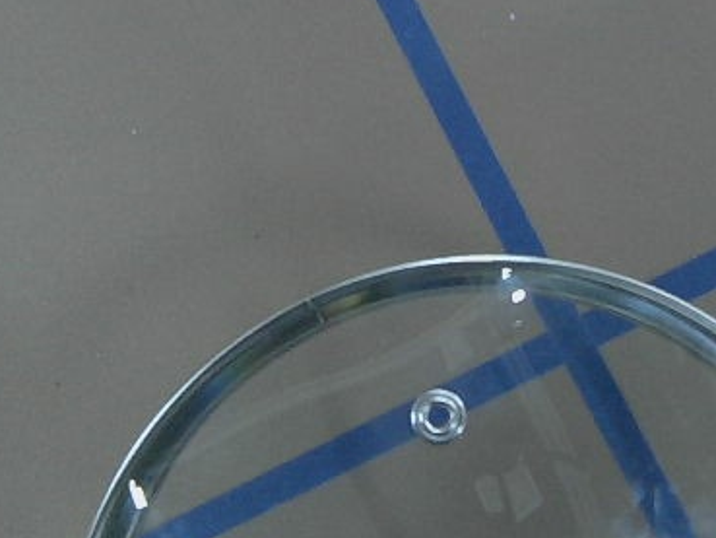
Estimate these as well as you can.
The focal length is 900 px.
Operator: The spot at (462,377): less than 60 centimeters from camera?
Robot: yes
Operator: Roughly how far is the spot at (315,428) from the spot at (84,173) in the actual scene? Roughly is fine.
Robot: It's about 10 centimeters.
Operator: How far does the camera sit from the spot at (455,369)? Roughly is fine.
Robot: 25 centimeters.
Operator: Give an estimate of the distance between the spot at (61,109) and the spot at (47,488). Roughly is fine.
Robot: Estimated: 11 centimeters.
Operator: What distance separates the spot at (61,109) from the camera? Roughly is fine.
Robot: It's about 27 centimeters away.
